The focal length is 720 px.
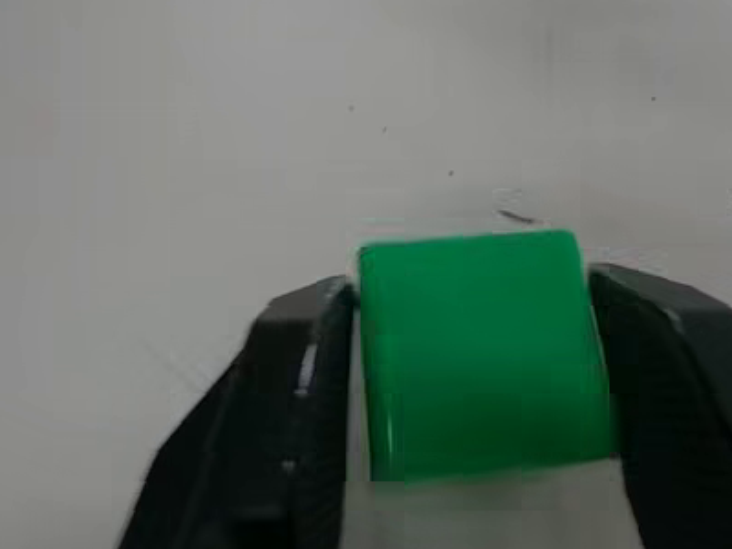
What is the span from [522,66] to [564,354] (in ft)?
0.208

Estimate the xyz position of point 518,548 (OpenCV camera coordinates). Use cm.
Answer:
(1.9, 3.4, 9.1)

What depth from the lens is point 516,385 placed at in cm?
8.3

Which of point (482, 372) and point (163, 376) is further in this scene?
point (163, 376)

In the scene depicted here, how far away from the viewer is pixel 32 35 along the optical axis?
0.131 meters

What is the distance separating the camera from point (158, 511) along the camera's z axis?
62 mm

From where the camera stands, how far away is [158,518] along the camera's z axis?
0.061m

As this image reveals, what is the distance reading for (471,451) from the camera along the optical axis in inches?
3.18

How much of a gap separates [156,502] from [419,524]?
0.042 m

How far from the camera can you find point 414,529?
93 mm

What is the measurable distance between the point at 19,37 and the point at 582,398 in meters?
0.116

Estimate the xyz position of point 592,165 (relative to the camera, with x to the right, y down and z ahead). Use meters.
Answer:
(0.039, -0.019, 0.119)

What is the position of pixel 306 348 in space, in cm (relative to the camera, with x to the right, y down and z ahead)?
(-0.6, 0.8, 7.6)

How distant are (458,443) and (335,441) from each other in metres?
0.014

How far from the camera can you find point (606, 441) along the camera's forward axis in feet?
0.267

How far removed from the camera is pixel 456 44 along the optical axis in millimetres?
129

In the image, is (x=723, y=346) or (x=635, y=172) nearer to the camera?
(x=723, y=346)

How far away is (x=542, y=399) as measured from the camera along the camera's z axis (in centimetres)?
8.2

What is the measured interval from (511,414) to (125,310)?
62 mm

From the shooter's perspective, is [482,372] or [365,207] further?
[365,207]

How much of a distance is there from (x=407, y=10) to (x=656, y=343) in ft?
0.274
